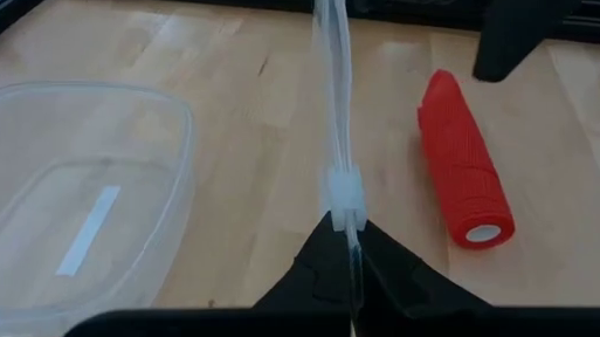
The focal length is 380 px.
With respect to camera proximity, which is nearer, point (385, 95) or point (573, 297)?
point (573, 297)

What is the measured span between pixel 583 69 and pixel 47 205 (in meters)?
0.51

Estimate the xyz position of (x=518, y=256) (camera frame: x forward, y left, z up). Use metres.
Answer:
(0.247, -0.146, -0.059)

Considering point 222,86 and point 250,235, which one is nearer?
point 250,235

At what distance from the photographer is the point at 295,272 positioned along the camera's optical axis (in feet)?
0.23

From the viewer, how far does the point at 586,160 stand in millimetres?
301

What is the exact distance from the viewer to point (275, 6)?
450mm

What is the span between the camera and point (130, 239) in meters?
0.26

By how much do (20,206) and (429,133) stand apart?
0.30 metres

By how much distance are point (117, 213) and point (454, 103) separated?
26.0 cm

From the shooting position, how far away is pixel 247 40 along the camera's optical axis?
415mm

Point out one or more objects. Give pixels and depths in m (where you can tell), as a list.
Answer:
- clear plastic bag (336, 104)
- roll (466, 163): 0.245 m

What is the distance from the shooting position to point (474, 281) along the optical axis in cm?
23.6

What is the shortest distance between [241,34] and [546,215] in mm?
342

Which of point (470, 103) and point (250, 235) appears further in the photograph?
point (470, 103)

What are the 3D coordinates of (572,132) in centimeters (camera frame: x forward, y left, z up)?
(32.2, -24.1, 3.1)

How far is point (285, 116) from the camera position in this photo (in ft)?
1.10

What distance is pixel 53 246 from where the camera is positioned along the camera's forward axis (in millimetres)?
256
